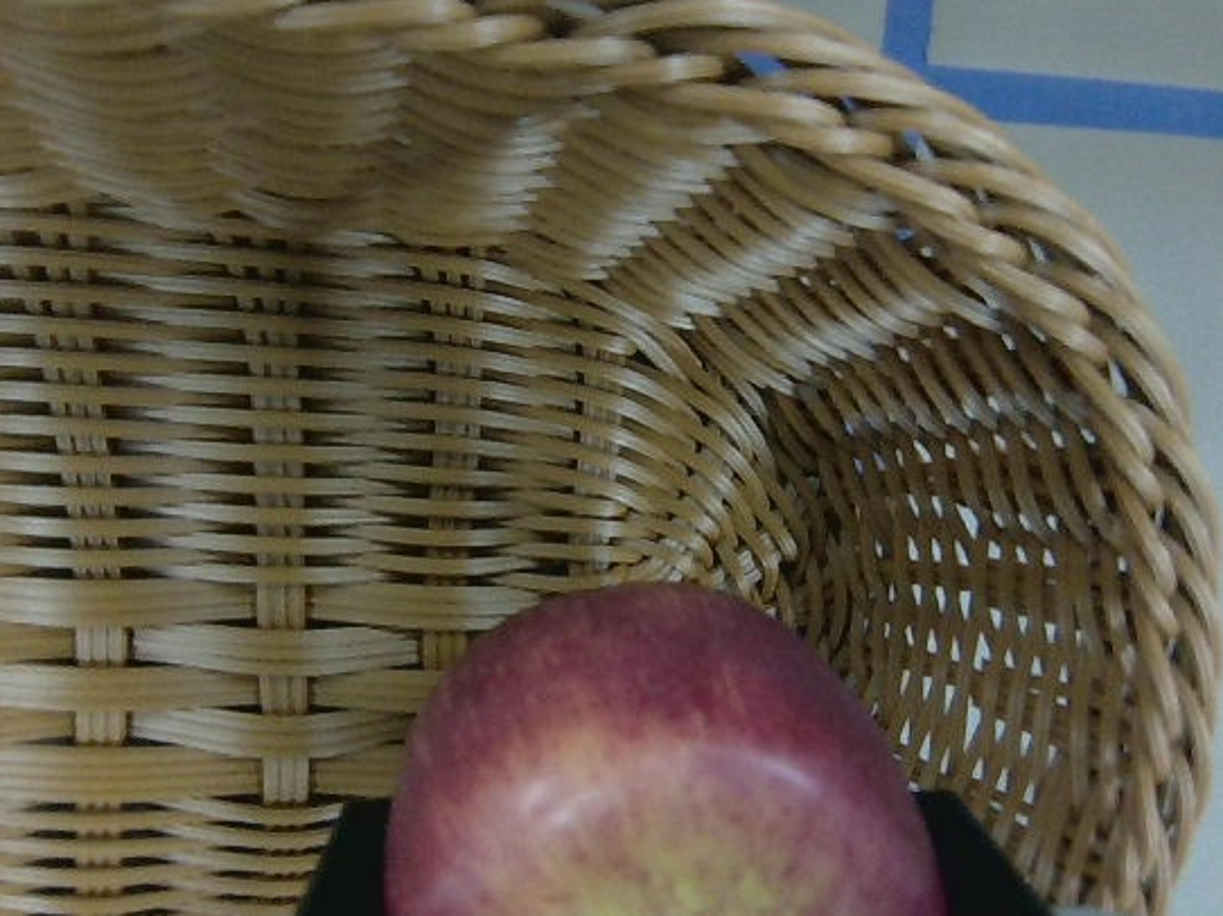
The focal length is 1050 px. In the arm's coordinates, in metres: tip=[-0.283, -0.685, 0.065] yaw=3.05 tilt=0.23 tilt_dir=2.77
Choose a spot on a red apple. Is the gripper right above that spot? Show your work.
Red apple: pixel (650, 808)
Going straight down, the gripper lands at: (645, 838)
Gap right in the picture ≈ -0.009 m
Gap up in the picture ≈ 0.022 m
Picture right, in the arm's axes = (cos(yaw), sin(yaw)) = (cos(3.05), sin(3.05)) = (-0.996, 0.091)
Picture up, in the arm's axes = (-sin(yaw), cos(yaw)) = (-0.091, -0.996)
Move = gap right * picture right + gap up * picture up = -0.009 * (-0.996, 0.091) + 0.022 * (-0.091, -0.996) = (0.007, -0.023) m
Target = tip + move = (-0.283, -0.685) + (0.007, -0.023) = (-0.276, -0.708) m
Length of the move = sqrt(0.007^2 + (-0.023)^2) = 0.024 m
Lined up (within 0.02 m)? 0.024 >= 0.02, so no
